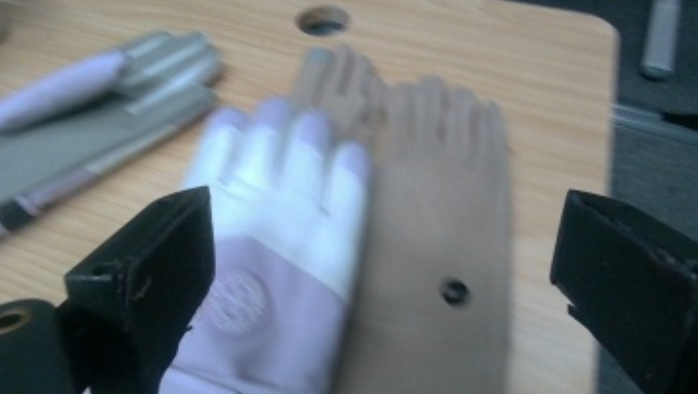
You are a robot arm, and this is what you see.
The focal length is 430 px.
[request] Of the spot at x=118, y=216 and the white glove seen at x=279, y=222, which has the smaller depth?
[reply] the white glove seen at x=279, y=222
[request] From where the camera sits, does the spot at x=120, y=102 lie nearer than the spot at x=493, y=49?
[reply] yes
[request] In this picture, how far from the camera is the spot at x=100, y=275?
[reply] about 6.1 cm
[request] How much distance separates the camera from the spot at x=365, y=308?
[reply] about 22.5 cm
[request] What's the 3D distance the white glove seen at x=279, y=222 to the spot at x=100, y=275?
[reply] about 15.7 cm
